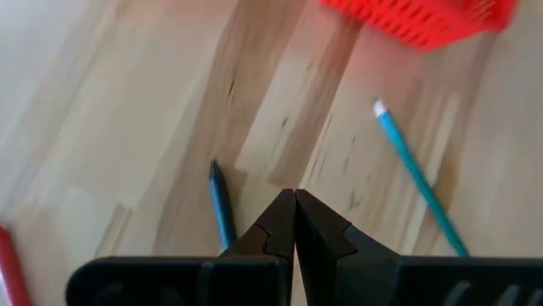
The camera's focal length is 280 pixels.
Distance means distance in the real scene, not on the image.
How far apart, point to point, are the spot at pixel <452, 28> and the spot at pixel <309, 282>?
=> 16.8 centimetres
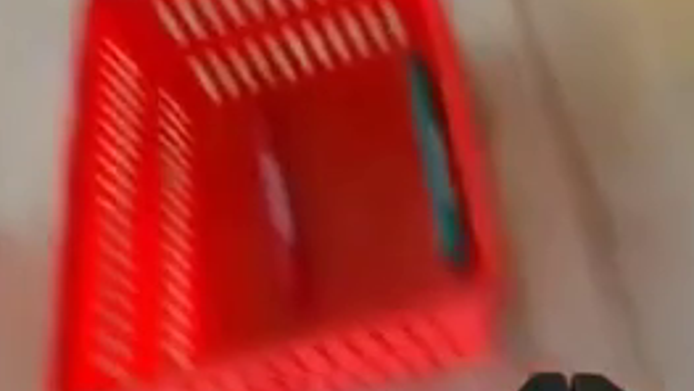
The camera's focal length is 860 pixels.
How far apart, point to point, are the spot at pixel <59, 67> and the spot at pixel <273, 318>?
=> 16.8 centimetres
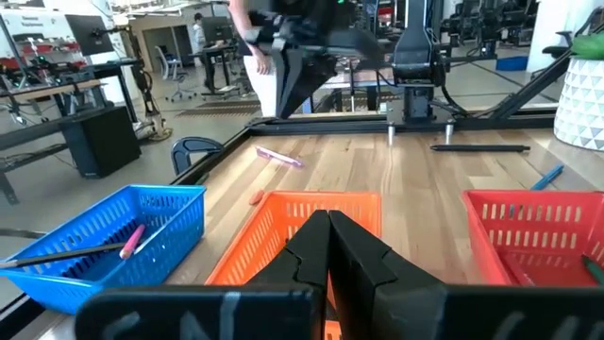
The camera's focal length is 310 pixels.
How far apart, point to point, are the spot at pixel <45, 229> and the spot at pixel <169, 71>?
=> 371.5 centimetres
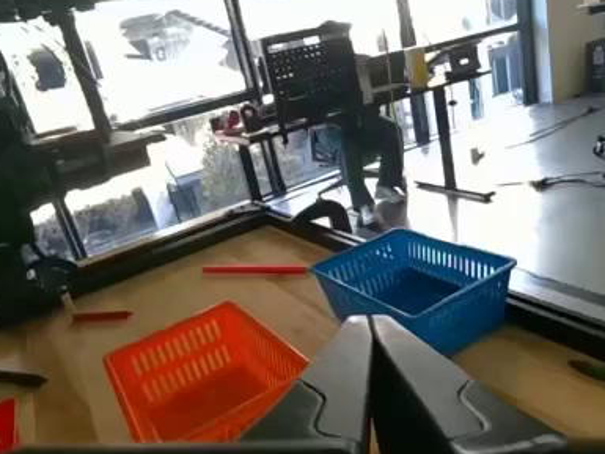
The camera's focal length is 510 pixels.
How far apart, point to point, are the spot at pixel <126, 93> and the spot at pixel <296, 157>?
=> 122.4 centimetres
